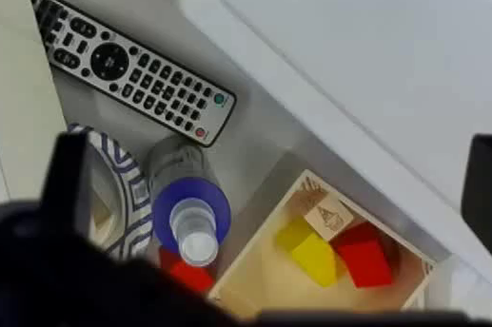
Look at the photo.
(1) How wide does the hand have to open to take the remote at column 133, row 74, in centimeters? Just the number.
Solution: 4.9
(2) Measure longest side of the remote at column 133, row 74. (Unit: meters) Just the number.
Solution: 0.170
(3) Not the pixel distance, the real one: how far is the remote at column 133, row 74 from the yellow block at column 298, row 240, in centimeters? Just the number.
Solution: 19.4
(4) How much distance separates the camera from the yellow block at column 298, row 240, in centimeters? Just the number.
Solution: 57.7
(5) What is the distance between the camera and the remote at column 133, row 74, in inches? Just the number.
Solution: 21.9
